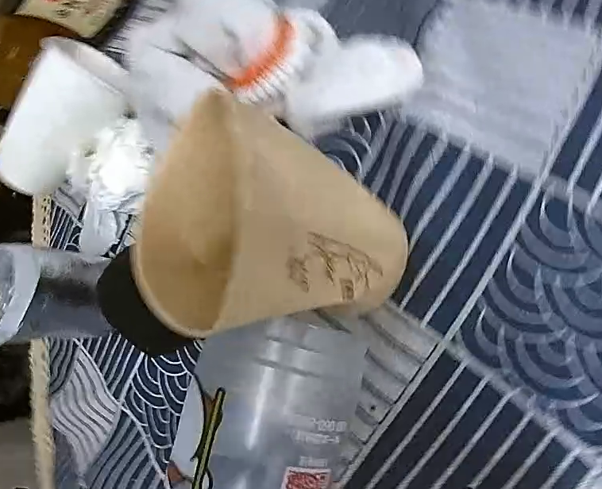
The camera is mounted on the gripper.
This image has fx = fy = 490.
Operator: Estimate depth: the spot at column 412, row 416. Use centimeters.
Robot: around 18.5 cm
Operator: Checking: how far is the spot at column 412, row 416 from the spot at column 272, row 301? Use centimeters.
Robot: around 8.2 cm
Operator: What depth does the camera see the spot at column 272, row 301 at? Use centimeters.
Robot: around 15.1 cm
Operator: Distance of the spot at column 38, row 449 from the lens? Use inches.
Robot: around 14.1 in
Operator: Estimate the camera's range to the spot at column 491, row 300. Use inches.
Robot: around 7.0 in
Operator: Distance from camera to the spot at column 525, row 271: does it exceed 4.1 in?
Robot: yep
